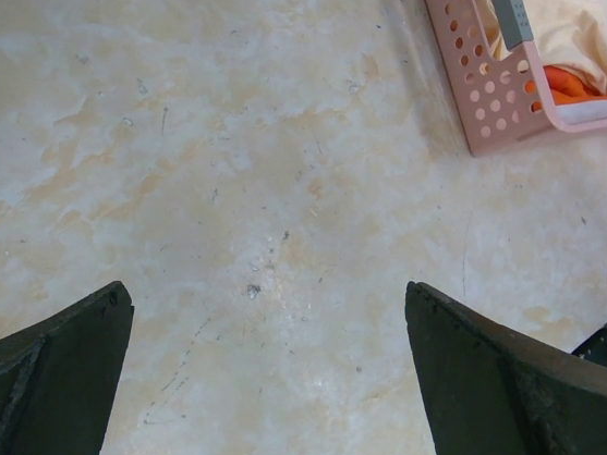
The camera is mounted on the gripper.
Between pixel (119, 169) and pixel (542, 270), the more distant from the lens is pixel (542, 270).
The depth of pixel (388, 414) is 32 centimeters.
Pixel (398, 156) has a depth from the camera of 36 centimeters.
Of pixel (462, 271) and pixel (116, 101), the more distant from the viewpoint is pixel (462, 271).
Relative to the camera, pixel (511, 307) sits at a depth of 38 centimeters.
